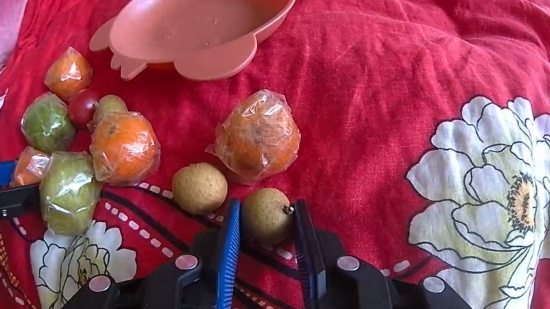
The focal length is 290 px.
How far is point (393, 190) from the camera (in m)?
0.115
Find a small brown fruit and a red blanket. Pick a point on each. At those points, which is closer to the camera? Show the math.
Small brown fruit: pixel (267, 215), depth ≈ 11.0 cm
Red blanket: pixel (385, 54), depth ≈ 14.9 cm
Comparison: 11.0 < 14.9
Closer: small brown fruit
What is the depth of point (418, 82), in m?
0.134
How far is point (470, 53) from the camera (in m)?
0.144
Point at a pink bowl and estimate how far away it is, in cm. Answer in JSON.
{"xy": [158, 26], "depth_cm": 22.3}
